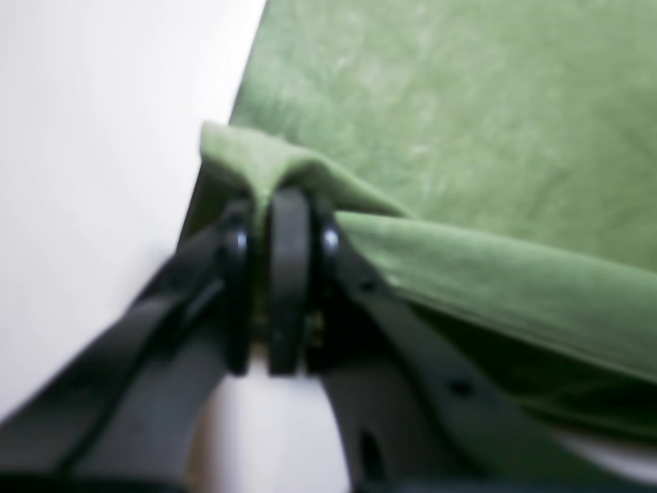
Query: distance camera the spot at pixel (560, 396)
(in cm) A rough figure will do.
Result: 19cm, roughly.
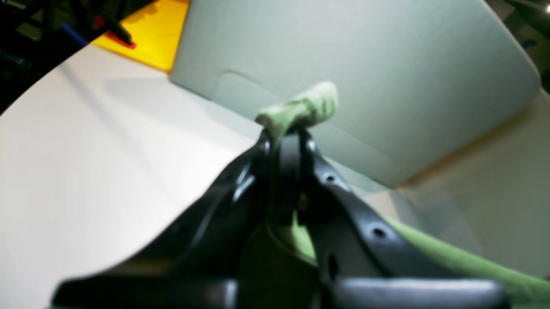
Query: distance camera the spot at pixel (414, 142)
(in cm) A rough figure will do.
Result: 62cm, roughly.
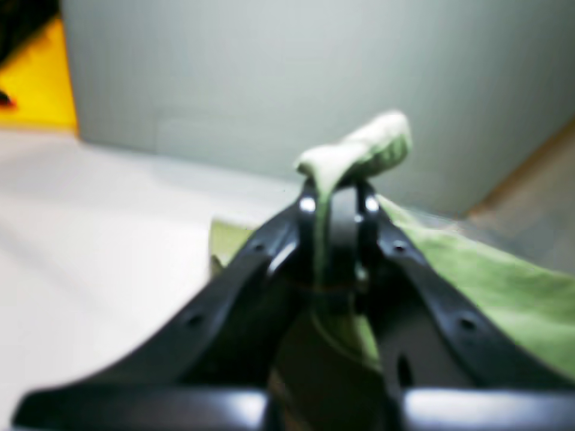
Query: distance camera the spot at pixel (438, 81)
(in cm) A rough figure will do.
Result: 44cm, roughly.
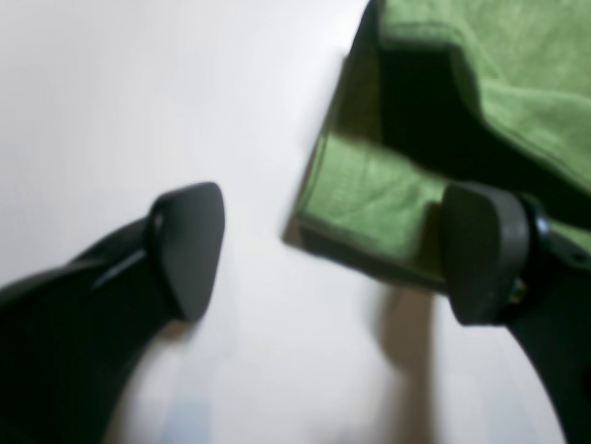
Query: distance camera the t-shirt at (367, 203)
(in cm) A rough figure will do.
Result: 11cm, roughly.
